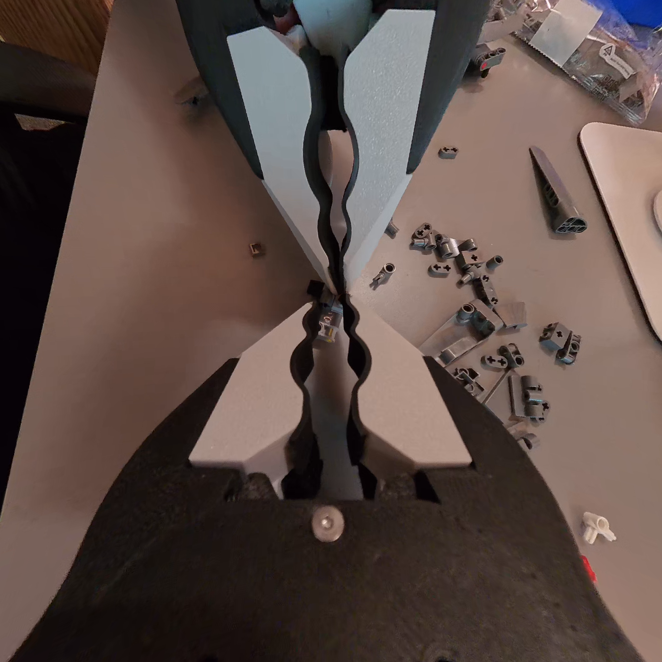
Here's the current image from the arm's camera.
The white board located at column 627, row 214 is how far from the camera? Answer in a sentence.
Its depth is about 23.3 cm.
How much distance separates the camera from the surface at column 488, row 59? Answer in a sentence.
It's about 23.1 cm away.
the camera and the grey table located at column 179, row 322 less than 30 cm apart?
yes
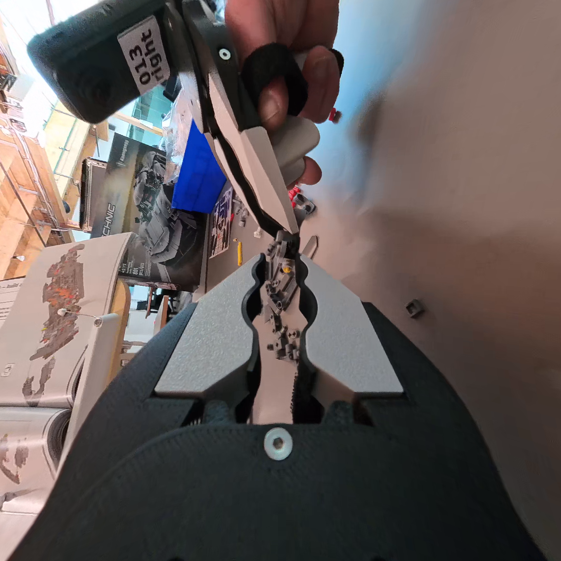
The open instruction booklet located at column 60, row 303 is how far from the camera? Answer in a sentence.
Its depth is about 35.2 cm.
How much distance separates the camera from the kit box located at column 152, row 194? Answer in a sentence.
It's about 64.1 cm away.
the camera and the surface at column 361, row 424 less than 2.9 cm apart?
no
